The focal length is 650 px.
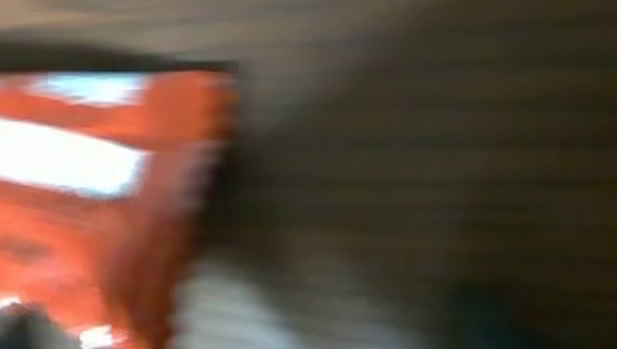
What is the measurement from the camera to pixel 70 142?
11.6 cm

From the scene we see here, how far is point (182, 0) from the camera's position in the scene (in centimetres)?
11.9

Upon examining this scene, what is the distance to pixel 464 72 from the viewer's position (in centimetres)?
9.9

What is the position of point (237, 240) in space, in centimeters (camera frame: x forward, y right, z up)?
(11.8, -1.3, -1.2)

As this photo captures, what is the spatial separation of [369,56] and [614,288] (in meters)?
0.048

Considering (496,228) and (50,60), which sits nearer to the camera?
(496,228)

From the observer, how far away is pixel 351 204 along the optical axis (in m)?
0.109

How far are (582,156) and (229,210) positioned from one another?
0.191ft

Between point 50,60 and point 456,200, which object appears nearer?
point 456,200

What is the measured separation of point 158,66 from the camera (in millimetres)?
122

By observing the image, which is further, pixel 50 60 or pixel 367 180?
pixel 50 60

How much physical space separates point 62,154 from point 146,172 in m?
0.019

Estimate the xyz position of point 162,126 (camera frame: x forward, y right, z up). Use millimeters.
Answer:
(113, -26, 9)

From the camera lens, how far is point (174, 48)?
12.0 cm

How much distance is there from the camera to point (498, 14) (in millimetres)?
97

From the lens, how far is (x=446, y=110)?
0.101m

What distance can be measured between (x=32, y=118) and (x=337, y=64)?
0.060 metres

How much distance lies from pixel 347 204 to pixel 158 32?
4.9cm

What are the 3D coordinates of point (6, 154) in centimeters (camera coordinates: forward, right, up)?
(12.0, -5.9, 0.4)

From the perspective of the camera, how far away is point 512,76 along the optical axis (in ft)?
0.318
